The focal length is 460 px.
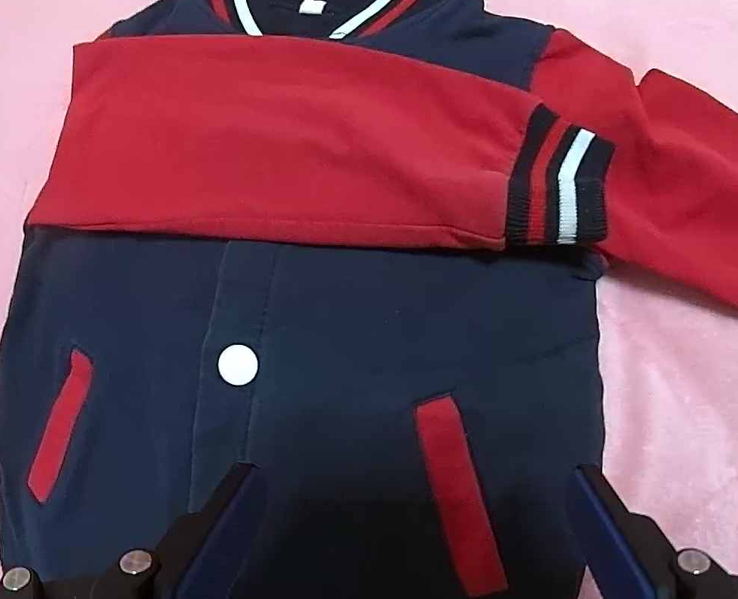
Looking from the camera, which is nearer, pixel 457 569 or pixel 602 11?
pixel 457 569

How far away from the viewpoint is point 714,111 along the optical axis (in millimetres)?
198

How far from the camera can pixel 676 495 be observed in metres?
0.169

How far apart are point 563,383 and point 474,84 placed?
143 mm

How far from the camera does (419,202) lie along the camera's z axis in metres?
0.188

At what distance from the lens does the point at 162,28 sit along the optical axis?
236 millimetres

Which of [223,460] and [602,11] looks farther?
[602,11]

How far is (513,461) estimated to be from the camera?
167 mm

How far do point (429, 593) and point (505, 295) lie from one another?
0.128 meters

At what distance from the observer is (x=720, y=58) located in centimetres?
22.4

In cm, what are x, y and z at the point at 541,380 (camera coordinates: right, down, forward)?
(7.0, 3.3, 17.7)

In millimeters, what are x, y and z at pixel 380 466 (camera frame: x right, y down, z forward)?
(4, 64, 170)

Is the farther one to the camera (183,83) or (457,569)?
(183,83)

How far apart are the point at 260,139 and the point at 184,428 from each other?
0.436 feet

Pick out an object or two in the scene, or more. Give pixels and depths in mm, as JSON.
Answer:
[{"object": "navy jacket", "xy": [296, 403], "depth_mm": 178}, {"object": "pink blanket", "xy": [733, 448], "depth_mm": 170}]

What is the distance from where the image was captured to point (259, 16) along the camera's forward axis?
230mm

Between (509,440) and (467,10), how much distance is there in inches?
8.93

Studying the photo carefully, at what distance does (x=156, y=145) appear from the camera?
0.211 meters
